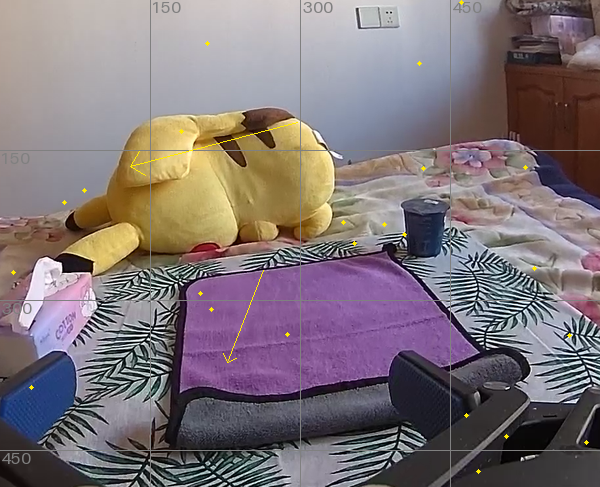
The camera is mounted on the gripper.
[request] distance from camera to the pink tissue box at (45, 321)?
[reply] 43.8 cm.
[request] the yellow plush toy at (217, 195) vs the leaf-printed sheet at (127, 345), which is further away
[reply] The yellow plush toy.
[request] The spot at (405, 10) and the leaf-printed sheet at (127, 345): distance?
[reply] 174.7 cm.
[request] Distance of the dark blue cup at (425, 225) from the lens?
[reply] 65.2 cm.
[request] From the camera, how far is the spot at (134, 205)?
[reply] 73.7 cm.
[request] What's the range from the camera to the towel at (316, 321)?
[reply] 51.8 cm.
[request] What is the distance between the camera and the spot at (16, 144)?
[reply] 162.9 cm.
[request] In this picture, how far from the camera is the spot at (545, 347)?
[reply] 43.9 cm.
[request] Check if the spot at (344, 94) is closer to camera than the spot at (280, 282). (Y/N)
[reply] N.
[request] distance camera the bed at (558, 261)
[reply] 66.6 cm.
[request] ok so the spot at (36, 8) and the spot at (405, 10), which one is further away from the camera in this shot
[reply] The spot at (405, 10).
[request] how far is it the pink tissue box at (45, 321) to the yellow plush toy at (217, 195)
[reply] 39.5 cm.
